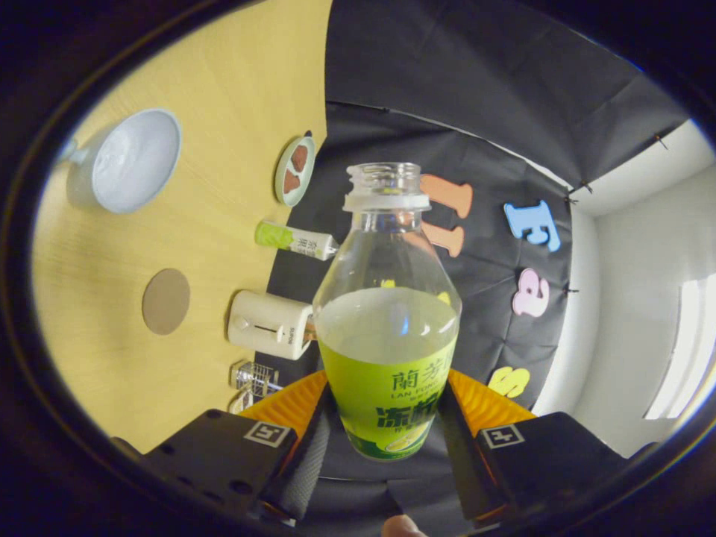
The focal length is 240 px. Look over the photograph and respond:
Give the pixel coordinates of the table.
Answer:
(220,112)

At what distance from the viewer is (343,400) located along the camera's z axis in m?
0.101

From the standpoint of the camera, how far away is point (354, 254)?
92 mm

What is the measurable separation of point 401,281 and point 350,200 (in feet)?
0.136

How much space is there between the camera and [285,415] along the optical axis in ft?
0.276

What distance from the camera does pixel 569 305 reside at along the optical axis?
37.96 inches

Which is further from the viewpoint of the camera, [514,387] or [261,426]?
[514,387]

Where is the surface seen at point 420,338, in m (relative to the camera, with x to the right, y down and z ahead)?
(0.022, 0.029, 0.080)

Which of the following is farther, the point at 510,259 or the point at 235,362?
the point at 510,259

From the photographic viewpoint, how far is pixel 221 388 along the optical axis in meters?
0.477

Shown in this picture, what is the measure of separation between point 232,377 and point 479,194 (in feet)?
3.812

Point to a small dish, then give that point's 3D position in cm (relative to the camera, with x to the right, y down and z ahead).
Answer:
[294, 170], at (-19.3, -32.6, 63.2)

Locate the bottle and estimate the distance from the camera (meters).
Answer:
(385,321), 0.081 meters

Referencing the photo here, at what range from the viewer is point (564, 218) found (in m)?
0.940

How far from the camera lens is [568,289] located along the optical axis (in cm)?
90.9

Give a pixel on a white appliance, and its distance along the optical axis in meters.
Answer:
[270,325], 0.447 meters

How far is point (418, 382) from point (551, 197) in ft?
4.658

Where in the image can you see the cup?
(127,160)

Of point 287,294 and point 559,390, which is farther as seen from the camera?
point 559,390

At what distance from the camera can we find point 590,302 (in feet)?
3.415

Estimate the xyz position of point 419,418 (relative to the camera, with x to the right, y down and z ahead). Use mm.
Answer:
(28, 88, 97)

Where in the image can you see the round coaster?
(165,301)

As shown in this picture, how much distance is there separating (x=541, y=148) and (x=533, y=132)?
12.9 cm
